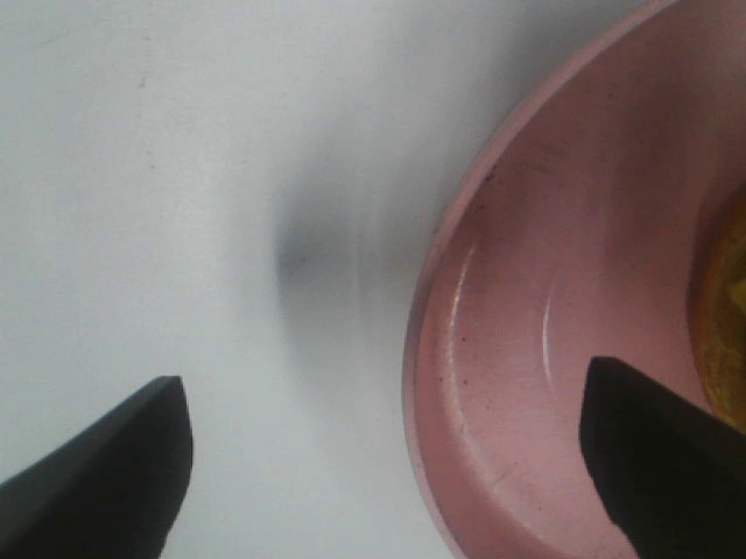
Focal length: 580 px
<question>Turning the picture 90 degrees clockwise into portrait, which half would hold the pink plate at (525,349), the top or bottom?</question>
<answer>Bottom</answer>
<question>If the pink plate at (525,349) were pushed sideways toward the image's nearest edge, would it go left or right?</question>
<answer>Right</answer>
